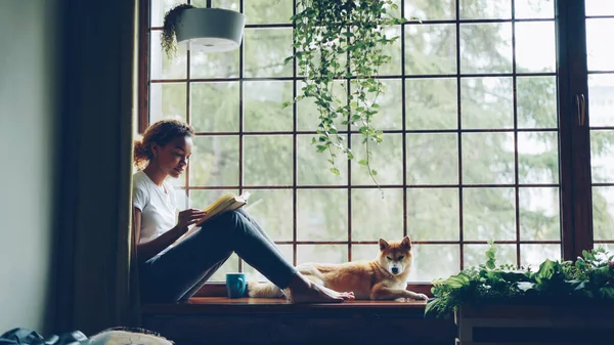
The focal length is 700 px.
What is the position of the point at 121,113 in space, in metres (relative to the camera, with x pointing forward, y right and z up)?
(2.84, -0.75, 0.24)

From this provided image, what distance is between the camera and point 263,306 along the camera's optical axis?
2742mm

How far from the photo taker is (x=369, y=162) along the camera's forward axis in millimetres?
3189

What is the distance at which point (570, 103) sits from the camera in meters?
3.07

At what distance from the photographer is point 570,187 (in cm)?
304

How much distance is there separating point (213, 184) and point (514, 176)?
1.36m

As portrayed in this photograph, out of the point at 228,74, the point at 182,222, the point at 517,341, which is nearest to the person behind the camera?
the point at 517,341

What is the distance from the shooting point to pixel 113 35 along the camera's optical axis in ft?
9.50

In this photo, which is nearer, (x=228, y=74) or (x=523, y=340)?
(x=523, y=340)

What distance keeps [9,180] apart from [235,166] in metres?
1.01

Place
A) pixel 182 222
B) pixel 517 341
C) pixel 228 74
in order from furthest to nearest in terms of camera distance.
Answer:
pixel 228 74
pixel 182 222
pixel 517 341

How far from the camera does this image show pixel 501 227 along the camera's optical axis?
10.3 ft

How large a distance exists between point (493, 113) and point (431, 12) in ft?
1.77

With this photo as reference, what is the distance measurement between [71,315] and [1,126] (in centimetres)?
81

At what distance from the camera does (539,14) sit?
316cm

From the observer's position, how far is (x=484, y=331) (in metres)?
2.36

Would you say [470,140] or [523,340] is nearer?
[523,340]

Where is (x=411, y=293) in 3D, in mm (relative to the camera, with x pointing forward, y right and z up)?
(2855, 427, -492)

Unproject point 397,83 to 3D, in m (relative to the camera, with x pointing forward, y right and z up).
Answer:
(3.19, 0.41, 0.41)

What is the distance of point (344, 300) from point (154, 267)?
775 millimetres

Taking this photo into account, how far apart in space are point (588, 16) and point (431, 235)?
120 cm

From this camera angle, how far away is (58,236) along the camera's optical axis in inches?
114

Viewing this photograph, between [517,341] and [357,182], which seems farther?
[357,182]
